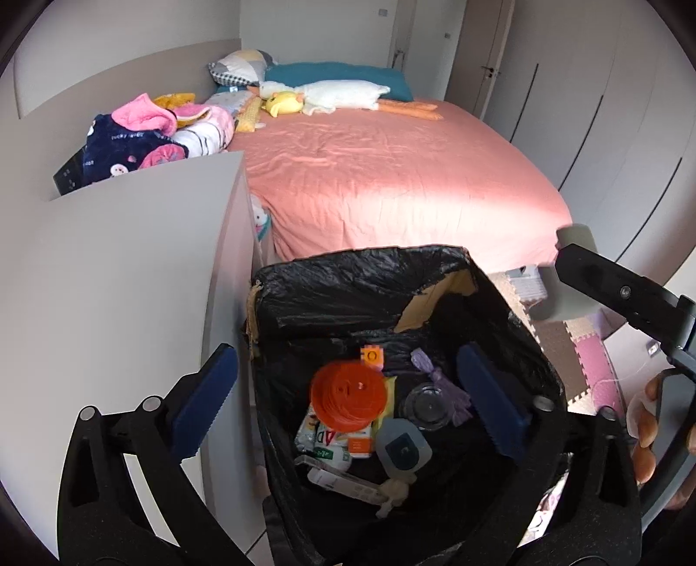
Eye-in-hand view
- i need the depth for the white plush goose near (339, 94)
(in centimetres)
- The white plush goose near (339, 94) sits about 124.9 cm away.
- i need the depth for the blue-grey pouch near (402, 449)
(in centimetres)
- The blue-grey pouch near (402, 449) sits about 33.8 cm away.
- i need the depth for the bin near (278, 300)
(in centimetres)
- The bin near (278, 300) sits about 35.0 cm away.
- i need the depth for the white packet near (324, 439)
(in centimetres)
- The white packet near (324, 439) sits about 35.4 cm away.
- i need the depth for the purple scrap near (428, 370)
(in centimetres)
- The purple scrap near (428, 370) sits about 45.3 cm away.
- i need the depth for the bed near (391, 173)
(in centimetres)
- The bed near (391, 173) sits about 89.9 cm away.
